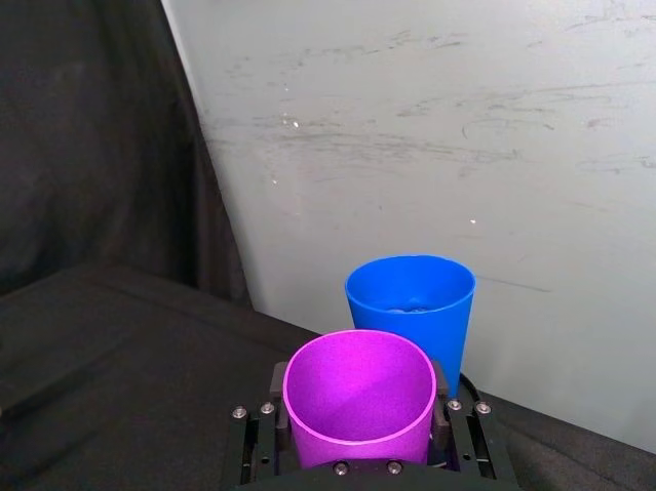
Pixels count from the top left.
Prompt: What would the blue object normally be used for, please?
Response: Holding drinks

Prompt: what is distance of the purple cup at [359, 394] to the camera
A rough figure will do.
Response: 16 centimeters

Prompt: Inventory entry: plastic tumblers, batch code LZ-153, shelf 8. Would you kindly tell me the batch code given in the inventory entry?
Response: The batch code is LZ-153.

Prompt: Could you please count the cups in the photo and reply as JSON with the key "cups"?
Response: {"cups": 2}

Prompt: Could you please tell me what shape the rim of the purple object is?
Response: Round, like a circle

